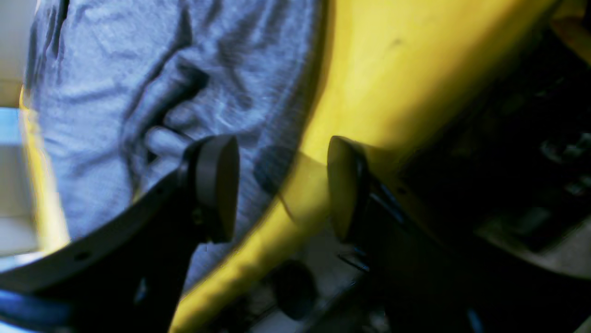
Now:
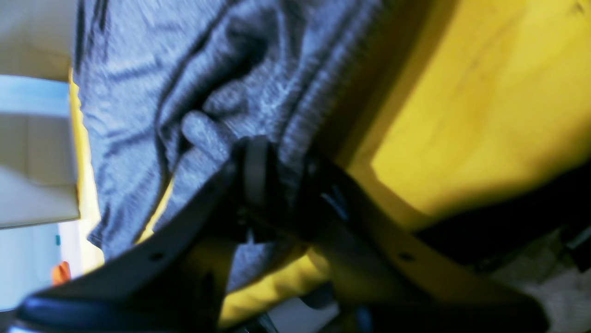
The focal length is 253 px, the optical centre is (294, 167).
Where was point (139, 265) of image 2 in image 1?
on the gripper
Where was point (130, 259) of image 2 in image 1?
on the gripper
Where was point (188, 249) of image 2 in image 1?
on the gripper
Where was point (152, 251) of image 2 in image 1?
on the gripper
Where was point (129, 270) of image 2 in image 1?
on the gripper
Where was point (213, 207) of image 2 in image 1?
on the gripper
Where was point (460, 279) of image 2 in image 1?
on the gripper
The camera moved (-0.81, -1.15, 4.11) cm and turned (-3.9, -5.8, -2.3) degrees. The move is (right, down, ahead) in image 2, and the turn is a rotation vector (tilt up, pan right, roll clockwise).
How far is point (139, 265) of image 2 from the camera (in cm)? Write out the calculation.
Match in image 1: it moves with the camera, so can't triangulate
Depth by eye ≈ 5.5 cm
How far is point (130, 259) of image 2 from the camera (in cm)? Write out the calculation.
Match in image 1: it moves with the camera, so can't triangulate
Depth by eye ≈ 5.7 cm
